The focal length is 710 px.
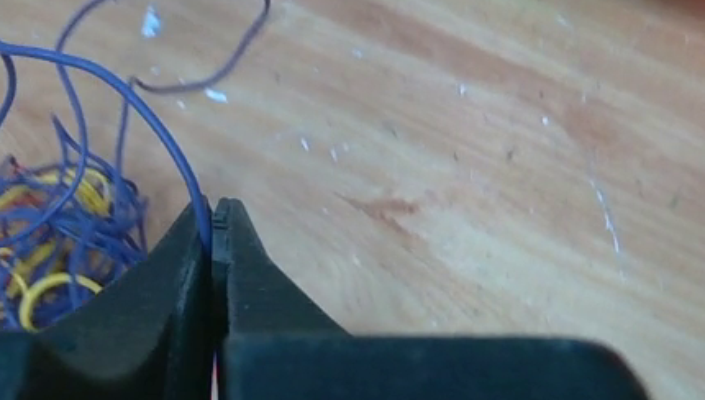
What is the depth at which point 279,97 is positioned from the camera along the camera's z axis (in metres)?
0.255

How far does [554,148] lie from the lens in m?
0.250

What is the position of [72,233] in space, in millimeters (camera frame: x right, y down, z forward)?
(-94, 12, 229)

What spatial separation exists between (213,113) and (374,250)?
76 millimetres

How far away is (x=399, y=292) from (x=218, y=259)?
0.136m

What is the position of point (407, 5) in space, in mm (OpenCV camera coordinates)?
(20, -73, 266)

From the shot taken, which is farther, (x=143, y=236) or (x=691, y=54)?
(x=691, y=54)

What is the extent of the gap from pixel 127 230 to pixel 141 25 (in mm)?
84

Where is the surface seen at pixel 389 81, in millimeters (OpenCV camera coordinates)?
(13, -43, 257)

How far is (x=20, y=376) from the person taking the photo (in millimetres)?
32

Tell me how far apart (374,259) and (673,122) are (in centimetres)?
11.1

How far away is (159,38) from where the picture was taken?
262mm

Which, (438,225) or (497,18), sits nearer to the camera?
(438,225)

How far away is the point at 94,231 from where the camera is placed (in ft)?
0.751

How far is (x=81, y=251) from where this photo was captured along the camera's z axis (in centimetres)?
22.7

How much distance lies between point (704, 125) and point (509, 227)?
7.5cm

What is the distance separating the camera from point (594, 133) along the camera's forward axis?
0.825 feet

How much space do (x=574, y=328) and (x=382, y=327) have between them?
58 mm

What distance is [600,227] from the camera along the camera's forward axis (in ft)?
0.795

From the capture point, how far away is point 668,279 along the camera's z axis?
0.781ft

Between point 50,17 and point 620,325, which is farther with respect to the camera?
point 50,17
